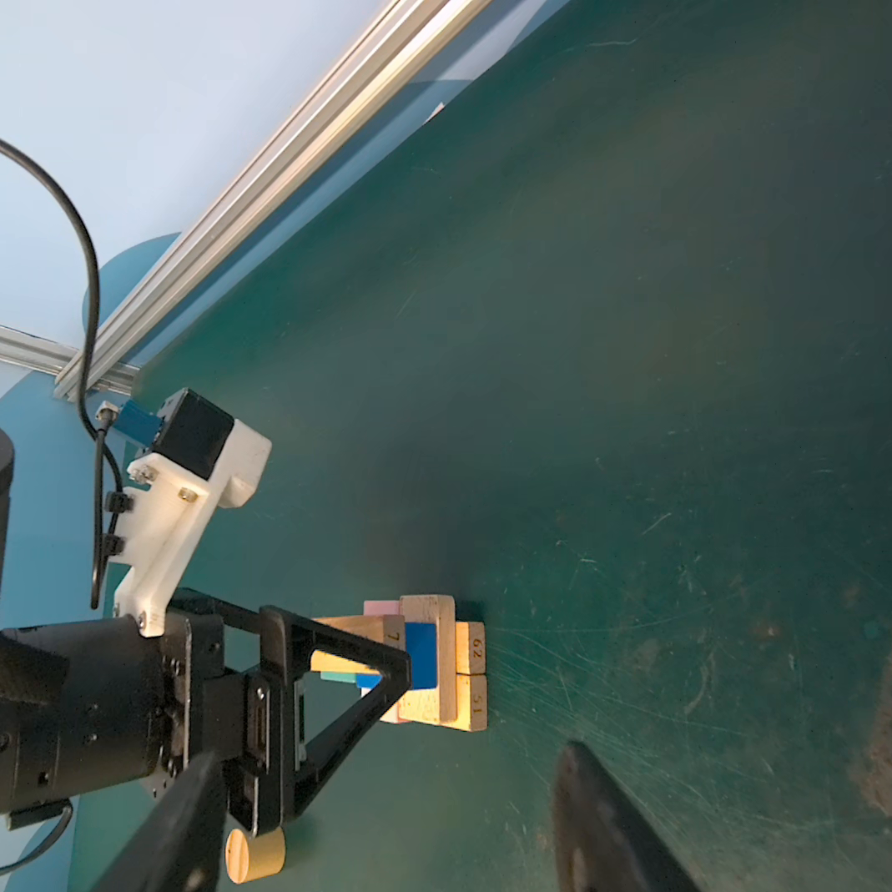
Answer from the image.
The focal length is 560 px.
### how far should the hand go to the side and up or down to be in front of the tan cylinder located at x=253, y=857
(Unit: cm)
left: 7.6, then down: 30.3

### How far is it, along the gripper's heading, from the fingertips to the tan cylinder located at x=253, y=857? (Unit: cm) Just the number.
16.2

